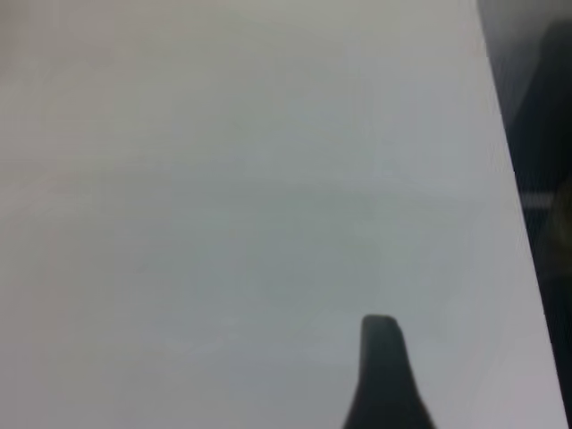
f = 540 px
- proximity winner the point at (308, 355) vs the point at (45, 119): The point at (308, 355)
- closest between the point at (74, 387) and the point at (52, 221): The point at (74, 387)
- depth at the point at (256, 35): 23.8 inches
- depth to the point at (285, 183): 20.1 inches
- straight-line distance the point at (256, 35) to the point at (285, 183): 7.7 inches
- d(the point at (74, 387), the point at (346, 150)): 12.5 inches
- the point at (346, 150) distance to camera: 21.1 inches
